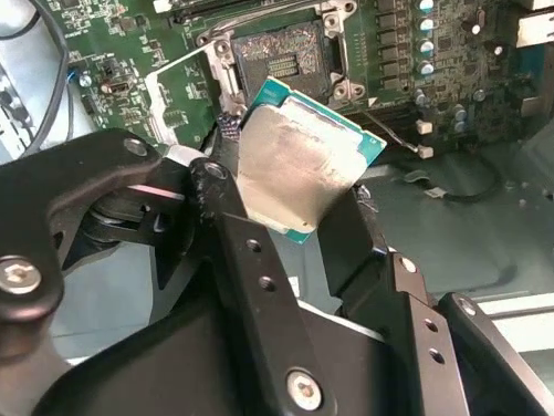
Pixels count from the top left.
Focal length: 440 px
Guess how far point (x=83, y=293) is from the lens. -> 29.4 centimetres
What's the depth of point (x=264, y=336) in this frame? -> 6.7 centimetres
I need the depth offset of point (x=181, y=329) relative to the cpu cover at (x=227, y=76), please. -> -21.8 centimetres
